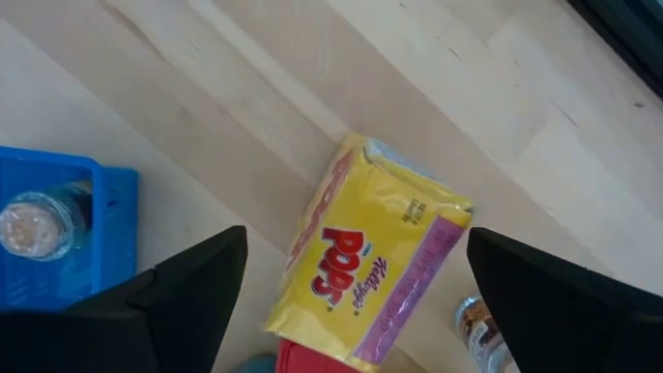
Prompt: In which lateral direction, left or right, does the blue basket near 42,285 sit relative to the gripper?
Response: left

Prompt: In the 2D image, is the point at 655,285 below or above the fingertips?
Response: below

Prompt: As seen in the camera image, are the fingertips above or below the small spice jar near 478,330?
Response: above

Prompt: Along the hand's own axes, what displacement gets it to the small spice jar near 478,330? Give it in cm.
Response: 8.3 right, 10.4 down, 7.1 forward

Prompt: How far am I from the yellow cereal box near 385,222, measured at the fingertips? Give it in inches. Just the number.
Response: 0.5

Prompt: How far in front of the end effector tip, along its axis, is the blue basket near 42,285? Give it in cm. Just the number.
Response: 10.0

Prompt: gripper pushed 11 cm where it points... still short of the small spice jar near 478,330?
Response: no

